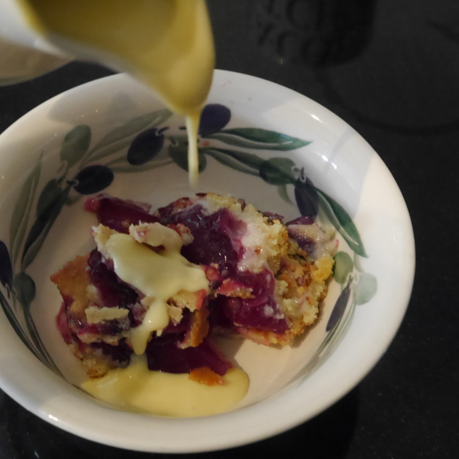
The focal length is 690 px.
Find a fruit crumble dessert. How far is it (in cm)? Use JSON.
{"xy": [189, 283], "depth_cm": 24.5}
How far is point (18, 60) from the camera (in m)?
0.21
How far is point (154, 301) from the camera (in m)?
0.24
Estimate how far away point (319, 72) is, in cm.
36.3
